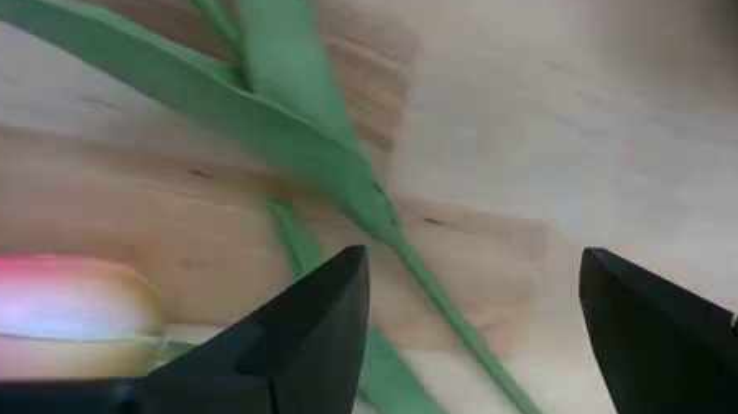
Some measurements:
Q: Along the approach axis, how far is the stem located at x=400, y=245 ahead of the jaws in centimeters?
A: About 4.6 cm.
Q: Determine the left-right offset of the tulip located at x=9, y=317 from the fingertips. Measure in centimeters.
A: For the tulip located at x=9, y=317: 10.3 cm to the left.
Q: The stem located at x=400, y=245 is on the left or the right of the end effector?
A: Confirmed: left.
Q: Quick sanity check: is the green leaf located at x=286, y=58 closer than 5 cm to the end effector tips? Write 1 for yes and 0 for no.
A: 0
Q: How far does the camera sit from the tulip located at x=9, y=317 in centimeters?
A: Approximately 11.6 cm.
